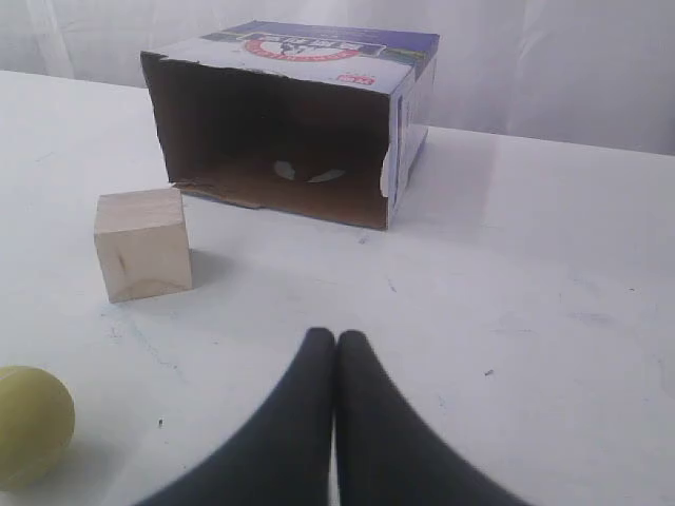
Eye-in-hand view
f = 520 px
[INFO] closer_to_gripper the cube at pixel (x=139, y=231) vs the yellow tennis ball at pixel (x=36, y=403): the yellow tennis ball
